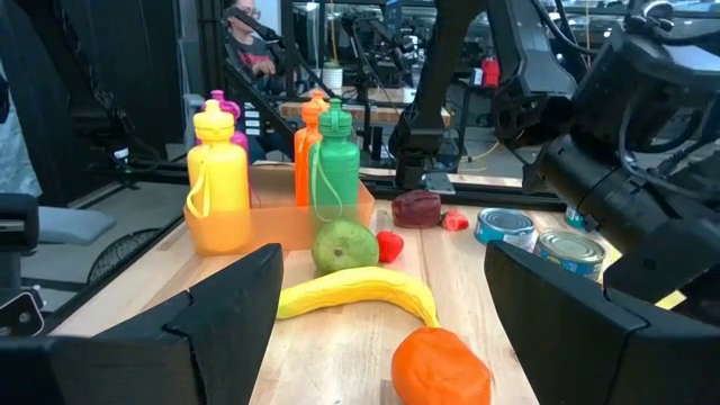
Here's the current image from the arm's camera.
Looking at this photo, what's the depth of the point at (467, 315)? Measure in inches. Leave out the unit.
16
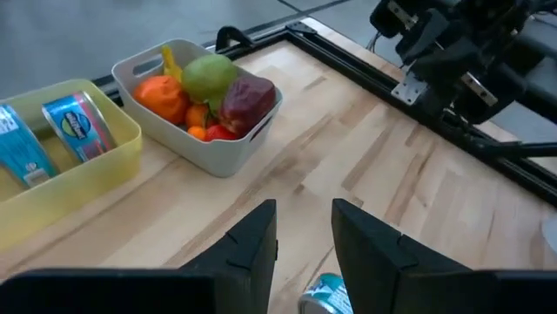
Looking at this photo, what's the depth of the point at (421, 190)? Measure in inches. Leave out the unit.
18
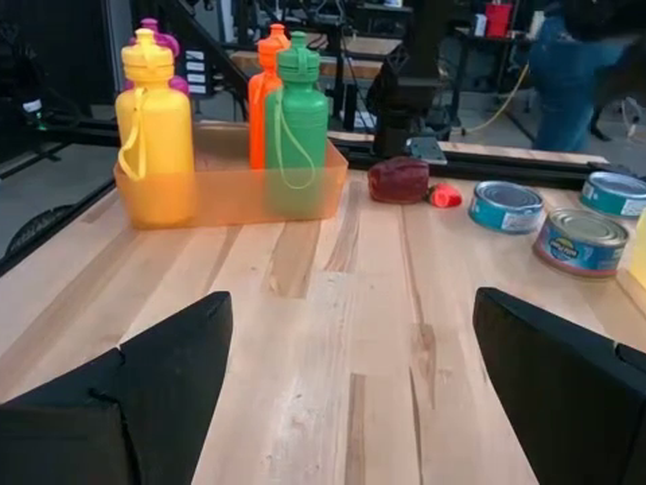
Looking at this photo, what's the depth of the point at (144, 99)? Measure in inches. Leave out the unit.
17
